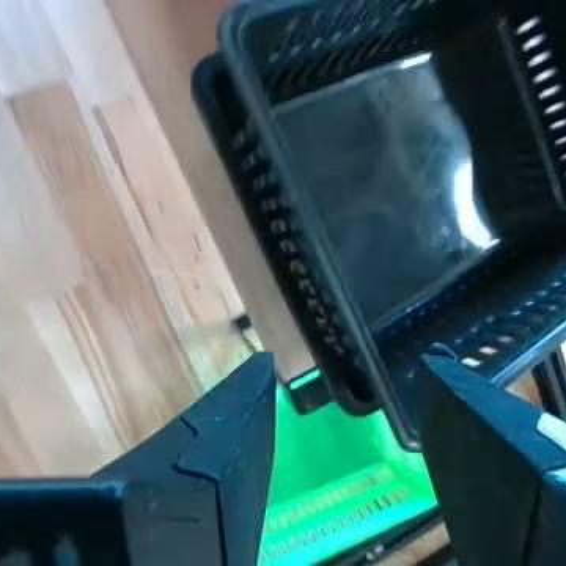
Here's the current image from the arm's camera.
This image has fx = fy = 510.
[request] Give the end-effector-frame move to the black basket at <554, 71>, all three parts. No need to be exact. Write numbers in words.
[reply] Right nine centimetres, up six centimetres, forward thirteen centimetres.
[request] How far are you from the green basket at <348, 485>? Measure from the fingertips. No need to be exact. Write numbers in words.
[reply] Thirty-one centimetres.
